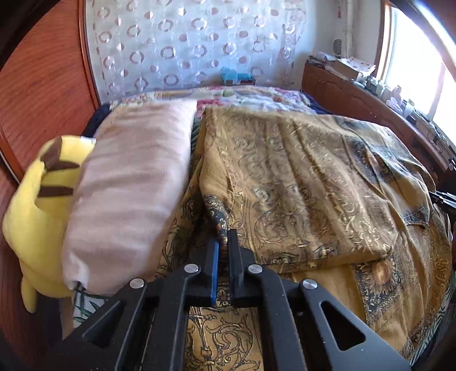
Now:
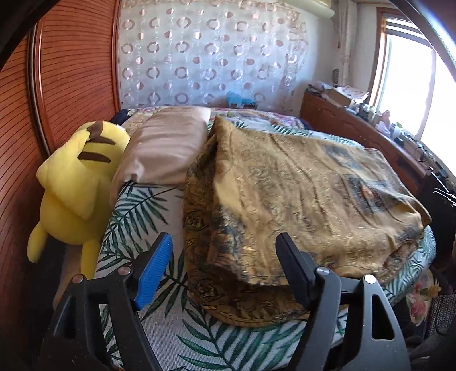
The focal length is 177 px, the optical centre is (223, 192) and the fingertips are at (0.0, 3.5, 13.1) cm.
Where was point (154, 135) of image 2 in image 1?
[100, 181]
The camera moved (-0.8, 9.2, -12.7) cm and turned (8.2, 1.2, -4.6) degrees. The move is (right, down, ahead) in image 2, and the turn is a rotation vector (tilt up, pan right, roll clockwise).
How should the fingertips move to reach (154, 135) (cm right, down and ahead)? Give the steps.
Same point in image 1: (100, 181)
Lens distortion: too large to triangulate
Depth by eye ≈ 26.5 cm
Right of the camera ≈ -11.5 cm
Down from the camera ≈ -9.4 cm
From the fingertips = (right, down, depth) − fingertips = (-11.5, -9.4, 26.5) − (0.0, 3.5, 13.1) = (-11.5, -12.9, 13.4) cm
Between the fingers? no
